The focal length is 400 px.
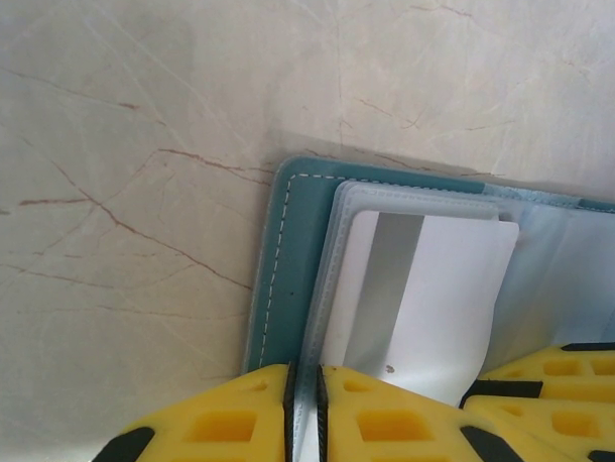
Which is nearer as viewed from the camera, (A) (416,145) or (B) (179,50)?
(B) (179,50)

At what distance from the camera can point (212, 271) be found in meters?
0.082

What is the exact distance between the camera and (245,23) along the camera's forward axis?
0.069 meters

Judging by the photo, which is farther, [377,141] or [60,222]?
[377,141]

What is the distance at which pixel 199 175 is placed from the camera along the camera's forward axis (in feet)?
0.244

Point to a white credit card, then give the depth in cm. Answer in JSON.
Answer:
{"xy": [440, 297], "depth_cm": 10.2}

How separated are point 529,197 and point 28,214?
0.123 metres

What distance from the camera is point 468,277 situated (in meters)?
0.105

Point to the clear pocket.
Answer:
(420, 199)

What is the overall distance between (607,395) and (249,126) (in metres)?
0.120

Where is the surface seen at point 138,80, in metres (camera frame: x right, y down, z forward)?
(-0.028, -0.025, 0.065)

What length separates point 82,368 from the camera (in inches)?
3.02

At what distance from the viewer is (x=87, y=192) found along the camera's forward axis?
0.067 meters

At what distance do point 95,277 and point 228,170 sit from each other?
0.104ft

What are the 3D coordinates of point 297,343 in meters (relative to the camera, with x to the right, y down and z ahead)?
(-0.002, 0.026, 0.092)

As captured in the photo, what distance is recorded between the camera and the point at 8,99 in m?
0.059

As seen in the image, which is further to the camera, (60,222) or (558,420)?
(558,420)

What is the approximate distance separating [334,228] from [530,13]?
7.1 centimetres

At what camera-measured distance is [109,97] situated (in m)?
0.064
